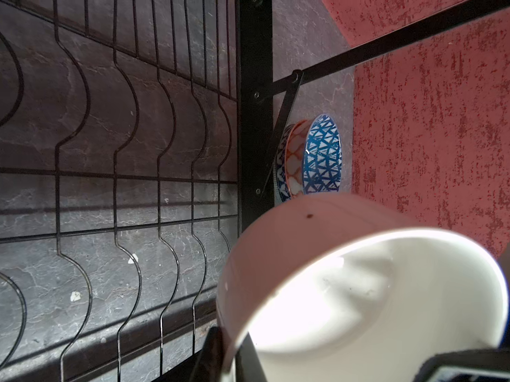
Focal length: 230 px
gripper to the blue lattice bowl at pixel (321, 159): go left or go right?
right
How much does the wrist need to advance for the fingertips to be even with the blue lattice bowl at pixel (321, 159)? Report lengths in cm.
25.8 cm
